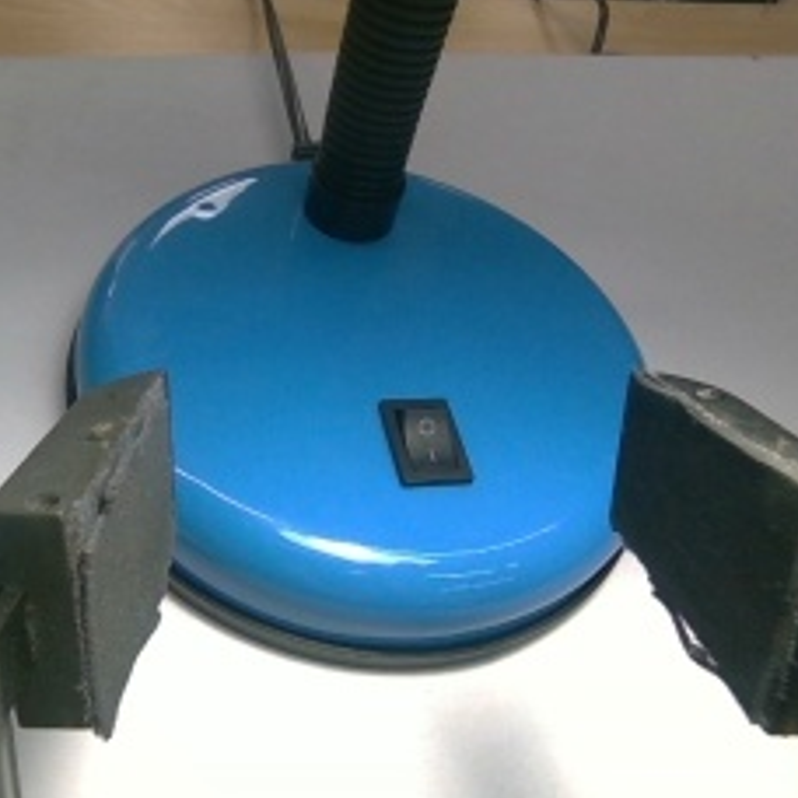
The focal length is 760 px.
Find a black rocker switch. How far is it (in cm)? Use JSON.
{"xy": [428, 456], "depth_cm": 15.1}
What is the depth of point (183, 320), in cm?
16.6
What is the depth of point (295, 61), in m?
0.294
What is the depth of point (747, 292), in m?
0.250
